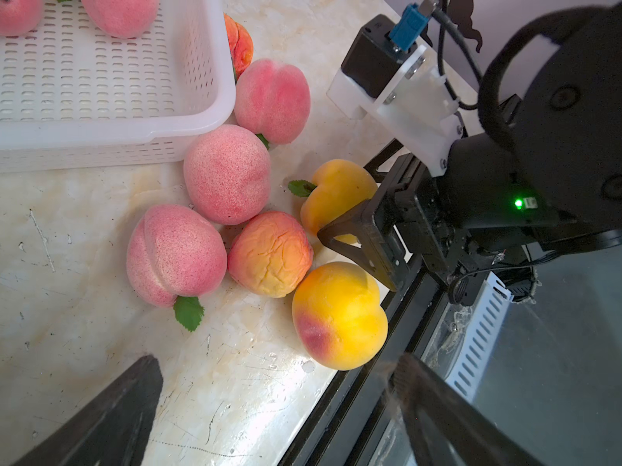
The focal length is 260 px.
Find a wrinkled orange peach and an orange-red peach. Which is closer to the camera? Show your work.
Wrinkled orange peach: pixel (269, 254), depth ~ 20.5 cm
Orange-red peach: pixel (240, 44), depth ~ 28.0 cm
Depths: 20.5 < 28.0
Answer: wrinkled orange peach
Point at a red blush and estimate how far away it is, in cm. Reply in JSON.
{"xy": [319, 335], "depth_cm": 20.3}
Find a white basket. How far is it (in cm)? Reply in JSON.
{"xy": [60, 137], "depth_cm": 15.2}
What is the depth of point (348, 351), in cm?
19.8
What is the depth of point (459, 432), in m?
0.065
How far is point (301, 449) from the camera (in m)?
0.228
